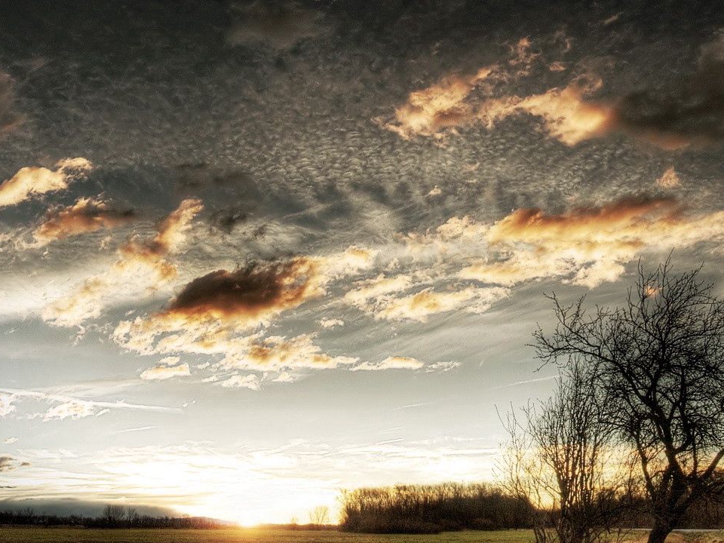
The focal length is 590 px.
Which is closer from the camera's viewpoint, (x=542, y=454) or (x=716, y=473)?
(x=542, y=454)

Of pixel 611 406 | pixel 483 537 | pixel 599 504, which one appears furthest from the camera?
pixel 483 537

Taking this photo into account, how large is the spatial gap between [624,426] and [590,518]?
5.17 meters

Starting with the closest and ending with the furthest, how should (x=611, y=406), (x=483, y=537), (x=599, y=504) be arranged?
1. (x=599, y=504)
2. (x=611, y=406)
3. (x=483, y=537)

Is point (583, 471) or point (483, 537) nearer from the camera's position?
point (583, 471)

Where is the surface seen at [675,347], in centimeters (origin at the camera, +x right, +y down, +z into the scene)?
(809, 196, 1502)

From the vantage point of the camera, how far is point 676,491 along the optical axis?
14178 mm

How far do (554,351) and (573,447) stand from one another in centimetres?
515

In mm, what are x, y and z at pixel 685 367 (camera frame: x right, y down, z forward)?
(8246, 2460, 14840)

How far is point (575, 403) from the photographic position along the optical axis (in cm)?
1070

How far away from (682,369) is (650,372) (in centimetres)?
77

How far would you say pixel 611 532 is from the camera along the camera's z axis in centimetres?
1196

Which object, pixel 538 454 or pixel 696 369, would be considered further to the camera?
pixel 696 369

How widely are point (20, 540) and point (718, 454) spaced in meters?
62.7

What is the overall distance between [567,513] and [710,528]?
31930mm

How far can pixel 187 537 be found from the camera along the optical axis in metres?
74.0

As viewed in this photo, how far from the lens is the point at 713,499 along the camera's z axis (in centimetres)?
1442

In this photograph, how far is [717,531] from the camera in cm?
3008

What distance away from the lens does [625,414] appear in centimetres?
1524

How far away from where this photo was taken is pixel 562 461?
10663mm

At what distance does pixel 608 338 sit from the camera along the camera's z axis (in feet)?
49.9

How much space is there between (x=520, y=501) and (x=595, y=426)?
207cm

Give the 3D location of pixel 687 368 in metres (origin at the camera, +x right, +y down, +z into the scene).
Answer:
(8.33, 2.49, 14.89)
